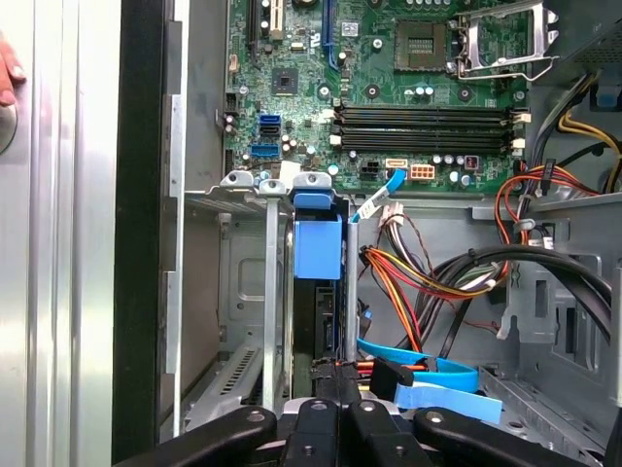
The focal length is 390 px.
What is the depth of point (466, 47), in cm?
30.3
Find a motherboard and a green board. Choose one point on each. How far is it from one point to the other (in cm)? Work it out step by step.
Motherboard: at (344, 88), depth ≈ 31.2 cm
Green board: at (362, 23), depth ≈ 31.2 cm
Offset in the image plane ≈ 5.5 cm
Depth offset = 31.2 - 31.2 = 0.0 cm
Straight-line distance = sqrt(offset in the image plane^2 + depth offset^2) = sqrt(5.5^2 + 0.0^2) = 5.5 cm
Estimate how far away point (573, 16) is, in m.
0.266
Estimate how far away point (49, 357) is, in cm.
33.7
